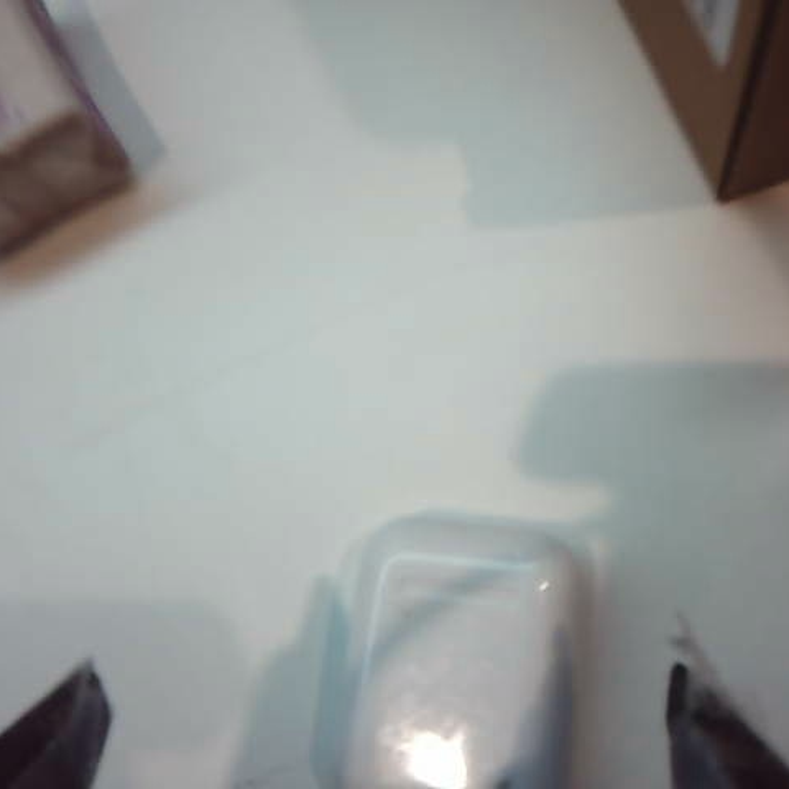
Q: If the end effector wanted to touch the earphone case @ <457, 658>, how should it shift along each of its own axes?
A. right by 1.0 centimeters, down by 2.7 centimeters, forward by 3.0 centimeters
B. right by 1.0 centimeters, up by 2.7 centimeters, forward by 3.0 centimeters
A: A
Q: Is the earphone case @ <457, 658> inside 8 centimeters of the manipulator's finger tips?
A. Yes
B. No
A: A
